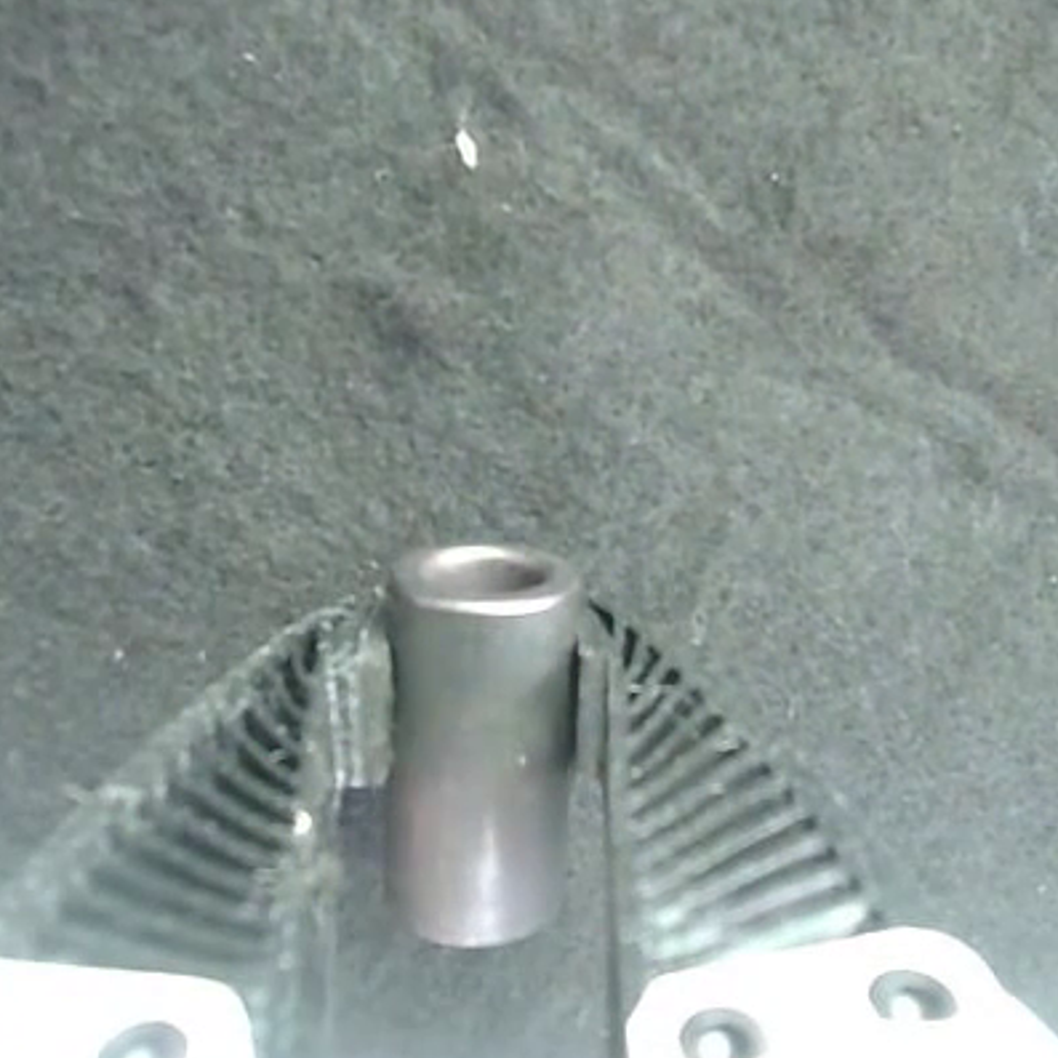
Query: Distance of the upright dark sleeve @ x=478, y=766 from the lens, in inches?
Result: 4.5 inches.
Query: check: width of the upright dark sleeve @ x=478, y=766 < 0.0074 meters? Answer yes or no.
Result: No.
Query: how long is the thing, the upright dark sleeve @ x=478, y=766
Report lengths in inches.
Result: 1.5 inches.
